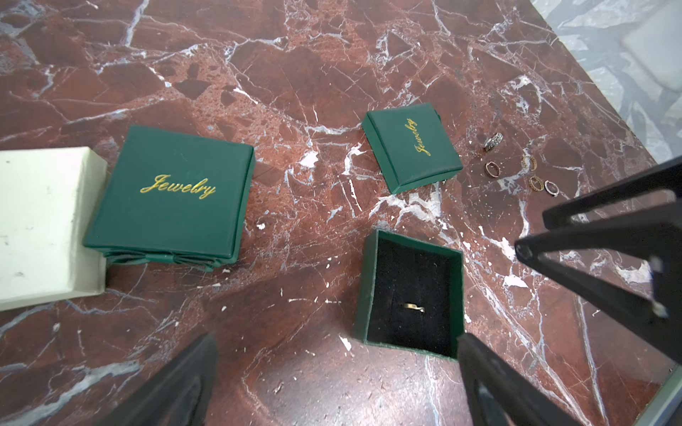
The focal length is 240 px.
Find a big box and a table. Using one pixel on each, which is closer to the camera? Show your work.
Big box: at (169, 191), depth ≈ 16.3 cm
Table: at (295, 74), depth ≈ 27.1 cm
Compare the depths: 16.3 < 27.1
Answer: big box
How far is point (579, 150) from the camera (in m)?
0.357
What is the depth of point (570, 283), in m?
0.139
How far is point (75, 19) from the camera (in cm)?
22.7
